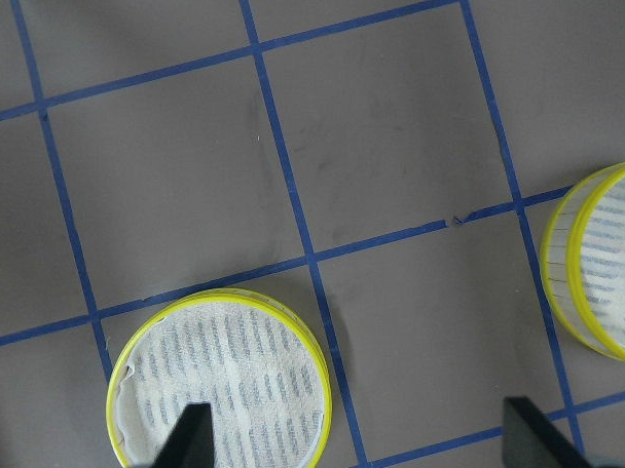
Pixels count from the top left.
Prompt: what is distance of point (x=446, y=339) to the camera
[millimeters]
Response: 523 mm

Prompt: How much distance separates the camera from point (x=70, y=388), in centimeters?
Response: 52.0 cm

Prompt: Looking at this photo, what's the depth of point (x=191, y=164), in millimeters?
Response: 522 mm

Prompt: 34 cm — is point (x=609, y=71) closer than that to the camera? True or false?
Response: false

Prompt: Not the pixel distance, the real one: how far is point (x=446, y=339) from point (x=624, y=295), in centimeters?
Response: 19.7 cm

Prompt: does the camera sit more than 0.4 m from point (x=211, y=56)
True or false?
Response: true

